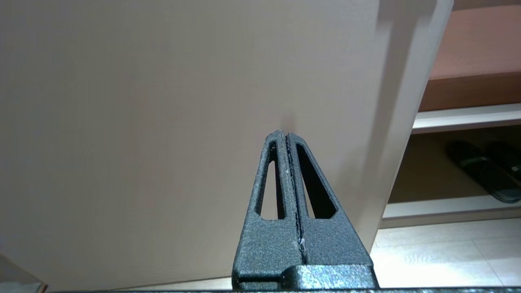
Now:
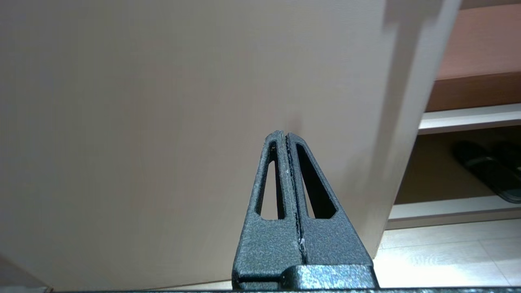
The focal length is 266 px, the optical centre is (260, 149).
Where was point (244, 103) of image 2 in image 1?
[239, 100]
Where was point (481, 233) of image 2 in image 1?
[474, 232]
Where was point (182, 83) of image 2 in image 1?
[177, 80]
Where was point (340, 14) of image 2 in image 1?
[335, 12]
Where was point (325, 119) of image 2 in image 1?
[319, 117]
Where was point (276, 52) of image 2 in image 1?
[272, 50]
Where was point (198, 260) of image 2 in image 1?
[194, 257]
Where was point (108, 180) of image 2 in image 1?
[104, 176]
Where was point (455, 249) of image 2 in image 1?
[448, 248]
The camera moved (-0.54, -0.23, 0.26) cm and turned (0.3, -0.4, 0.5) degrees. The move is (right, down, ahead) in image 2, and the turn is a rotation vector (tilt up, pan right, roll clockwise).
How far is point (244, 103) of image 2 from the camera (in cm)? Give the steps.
In image 1: (239, 100)
Lens distortion: small
Without the rotation = (239, 100) rotated by (-0.3, 0.4, -0.5) degrees = (240, 102)
Parallax in x = 240 - 244 = -4 px, too small to triangulate
Estimated depth ≈ 43.0 cm
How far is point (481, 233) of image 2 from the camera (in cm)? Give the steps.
In image 1: (474, 232)
Lens distortion: small
Without the rotation = (474, 232) rotated by (-0.3, 0.4, -0.5) degrees = (478, 232)
Parallax in x = 478 - 481 = -3 px, too small to triangulate
Estimated depth ≈ 82.3 cm
